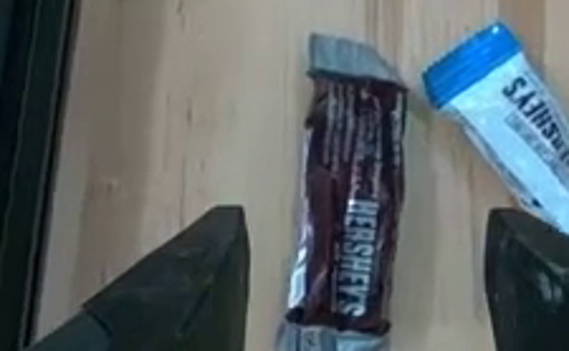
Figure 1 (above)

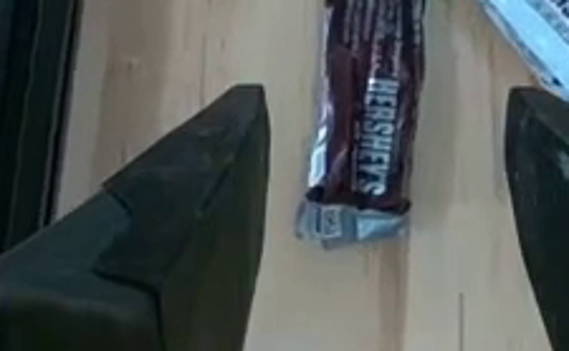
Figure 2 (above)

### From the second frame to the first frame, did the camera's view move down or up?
Up

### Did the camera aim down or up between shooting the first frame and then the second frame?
Down

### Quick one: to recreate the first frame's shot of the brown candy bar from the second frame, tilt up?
Yes

